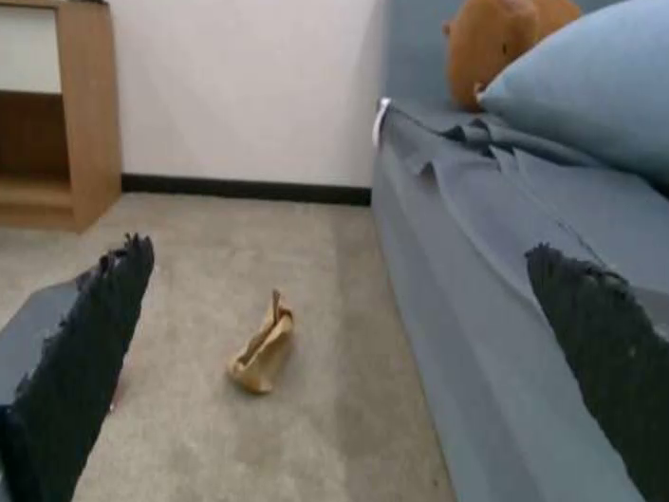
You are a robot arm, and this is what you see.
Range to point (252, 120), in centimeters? approx. 148.5 cm
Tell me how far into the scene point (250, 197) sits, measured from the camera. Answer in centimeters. approx. 154.5 cm
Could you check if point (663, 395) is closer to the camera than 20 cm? yes
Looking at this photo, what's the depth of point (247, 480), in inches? approx. 24.1 in
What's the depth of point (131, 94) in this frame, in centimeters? approx. 143.8 cm
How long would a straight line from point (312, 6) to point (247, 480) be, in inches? approx. 44.6 in
